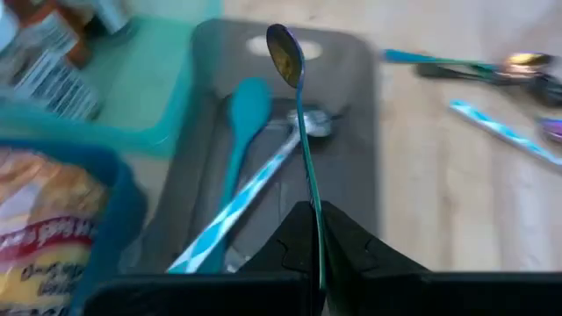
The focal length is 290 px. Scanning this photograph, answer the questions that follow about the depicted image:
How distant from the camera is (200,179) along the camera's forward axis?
24.8 cm

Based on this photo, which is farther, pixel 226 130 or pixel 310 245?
pixel 226 130

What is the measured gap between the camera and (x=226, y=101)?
274 mm

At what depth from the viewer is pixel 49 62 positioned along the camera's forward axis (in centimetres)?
20.5

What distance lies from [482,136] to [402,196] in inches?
4.36

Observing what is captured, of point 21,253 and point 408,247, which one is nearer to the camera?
point 21,253

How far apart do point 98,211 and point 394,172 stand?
0.776 feet

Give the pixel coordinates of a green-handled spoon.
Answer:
(302, 132)

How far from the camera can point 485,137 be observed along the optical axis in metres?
0.28

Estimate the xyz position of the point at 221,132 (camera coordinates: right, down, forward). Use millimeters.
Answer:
(-57, -26, 266)

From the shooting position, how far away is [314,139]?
0.27 m

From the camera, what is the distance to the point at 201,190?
24.5 centimetres

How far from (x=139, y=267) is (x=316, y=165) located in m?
0.17

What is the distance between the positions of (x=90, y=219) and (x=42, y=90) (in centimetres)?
10.7

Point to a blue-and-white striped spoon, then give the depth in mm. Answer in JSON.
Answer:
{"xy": [237, 206], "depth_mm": 206}

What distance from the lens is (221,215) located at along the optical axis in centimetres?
20.3

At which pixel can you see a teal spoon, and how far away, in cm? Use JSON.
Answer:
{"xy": [239, 123], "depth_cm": 26.0}

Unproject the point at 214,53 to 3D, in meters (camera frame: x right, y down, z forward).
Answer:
(-0.055, -0.087, 0.228)

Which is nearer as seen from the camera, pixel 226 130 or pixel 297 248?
pixel 297 248

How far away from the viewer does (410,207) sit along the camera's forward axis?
249 mm
